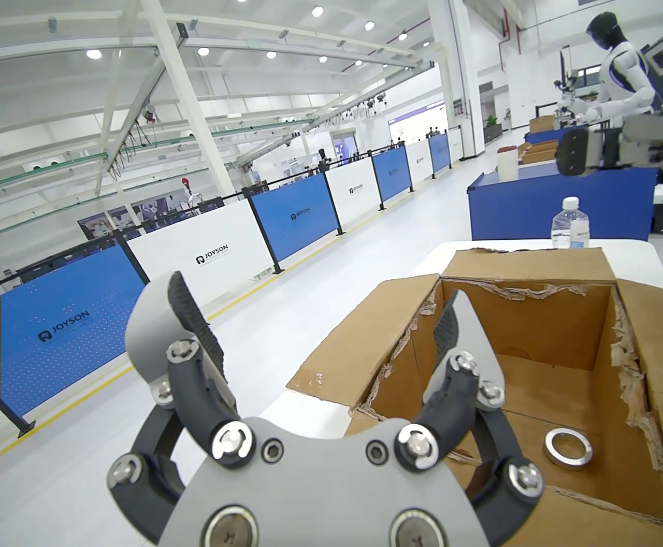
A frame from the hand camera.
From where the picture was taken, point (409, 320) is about 0.4 metres away.
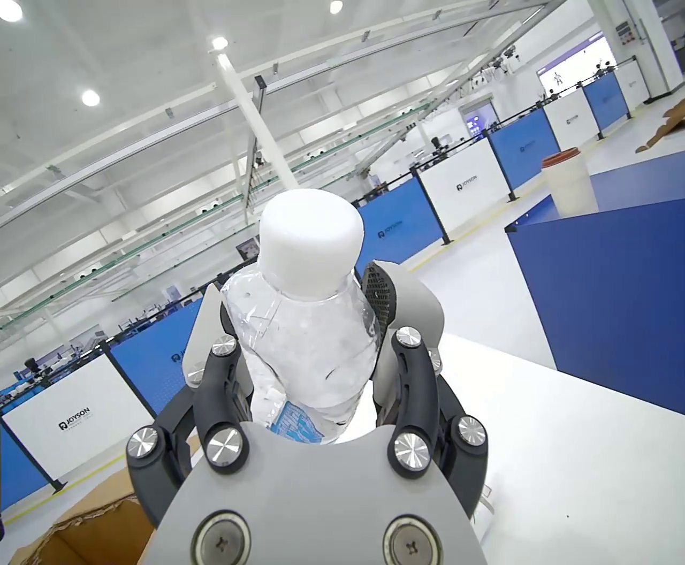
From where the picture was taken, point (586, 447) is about 0.3 metres away.
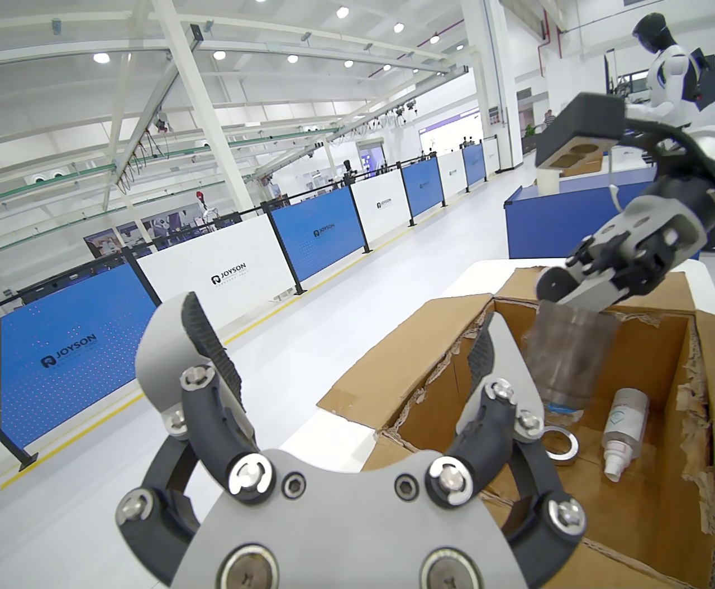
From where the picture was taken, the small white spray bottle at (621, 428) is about 0.3 metres away.
